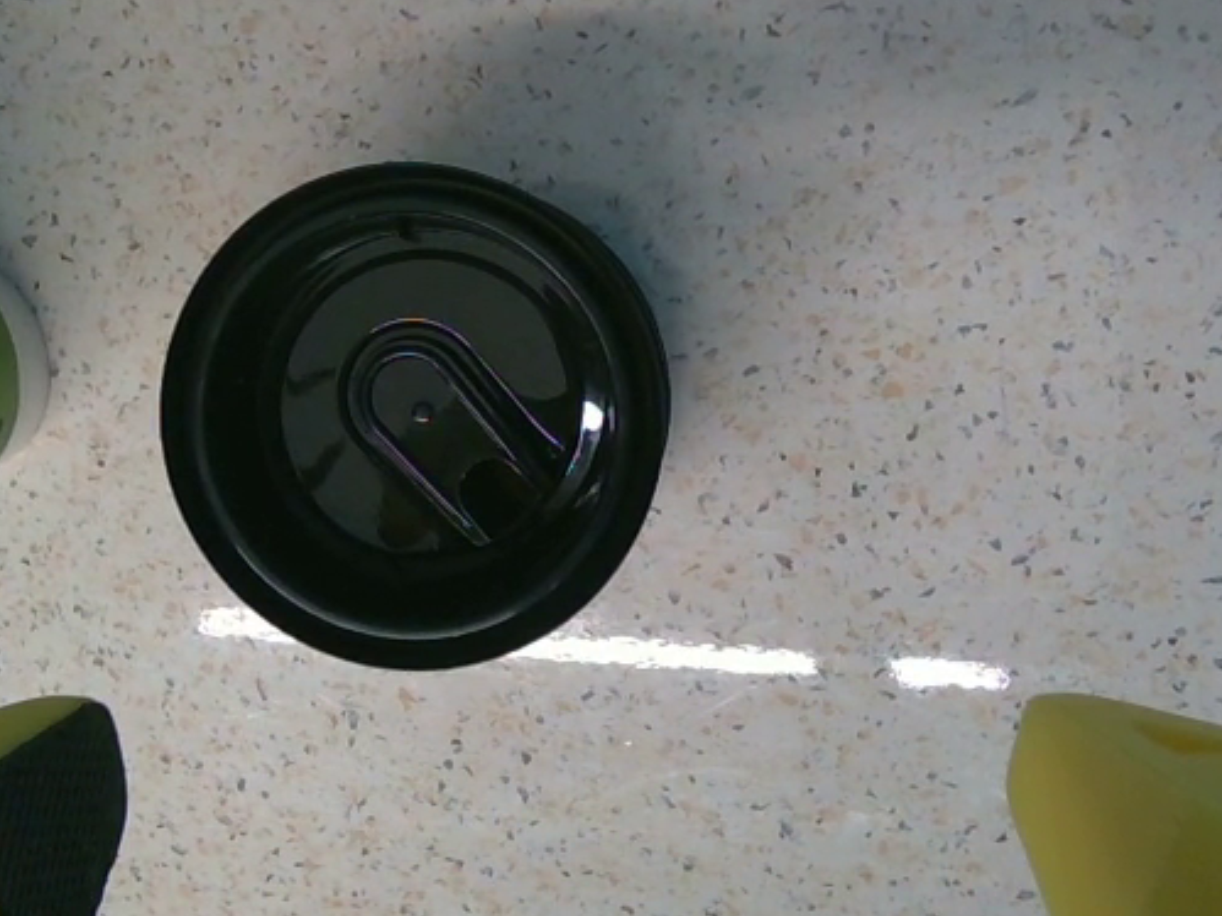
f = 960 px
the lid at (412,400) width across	9 cm
